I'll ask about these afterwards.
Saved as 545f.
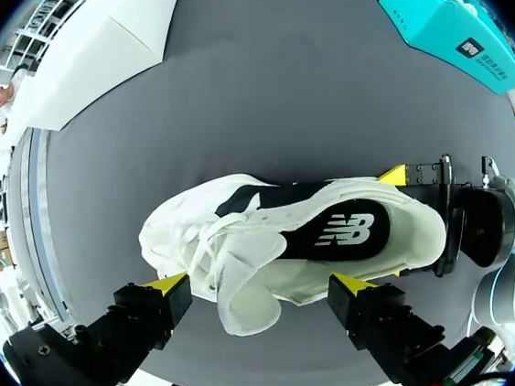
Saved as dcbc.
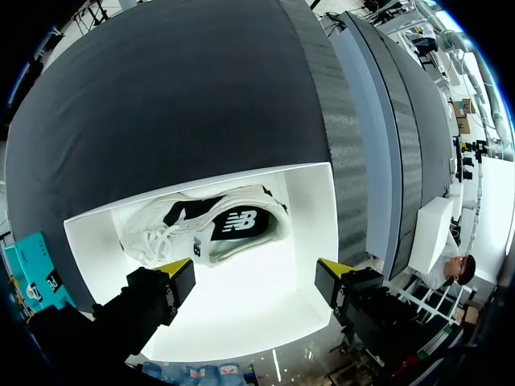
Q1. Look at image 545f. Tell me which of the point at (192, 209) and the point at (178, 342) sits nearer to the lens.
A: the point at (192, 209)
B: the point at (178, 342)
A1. A

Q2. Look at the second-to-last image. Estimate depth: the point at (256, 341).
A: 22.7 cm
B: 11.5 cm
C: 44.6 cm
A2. A

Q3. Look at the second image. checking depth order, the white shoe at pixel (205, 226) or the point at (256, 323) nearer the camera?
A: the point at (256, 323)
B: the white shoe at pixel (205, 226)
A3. B

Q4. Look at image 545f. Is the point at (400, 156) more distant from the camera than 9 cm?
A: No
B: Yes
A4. B

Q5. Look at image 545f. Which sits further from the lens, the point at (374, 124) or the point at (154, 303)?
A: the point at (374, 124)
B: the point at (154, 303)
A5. A

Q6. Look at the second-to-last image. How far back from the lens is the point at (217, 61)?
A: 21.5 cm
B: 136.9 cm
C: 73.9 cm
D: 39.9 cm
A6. A

